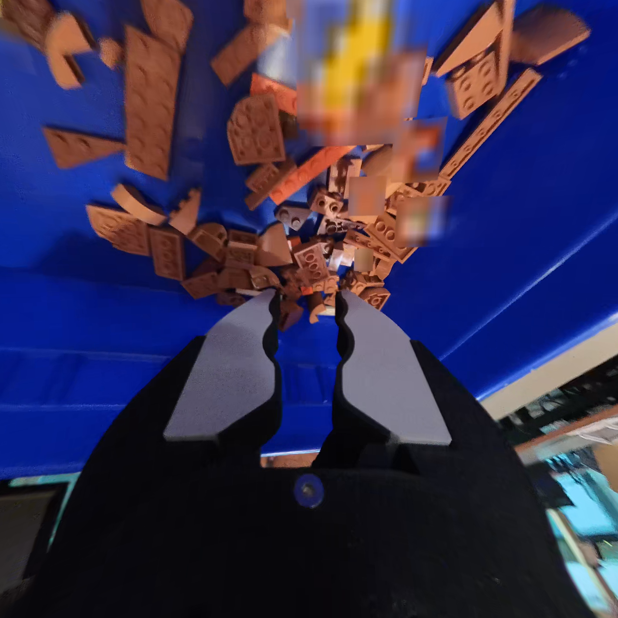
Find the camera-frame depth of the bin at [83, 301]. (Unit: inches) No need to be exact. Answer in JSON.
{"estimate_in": 6}
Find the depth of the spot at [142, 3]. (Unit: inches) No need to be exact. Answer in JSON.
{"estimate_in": 3}
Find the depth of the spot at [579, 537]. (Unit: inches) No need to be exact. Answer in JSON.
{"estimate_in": 171}
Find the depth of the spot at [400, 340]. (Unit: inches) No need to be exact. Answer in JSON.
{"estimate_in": 4}
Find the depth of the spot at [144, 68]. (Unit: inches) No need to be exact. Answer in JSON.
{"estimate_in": 4}
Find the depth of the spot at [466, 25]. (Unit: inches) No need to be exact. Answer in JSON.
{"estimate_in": 4}
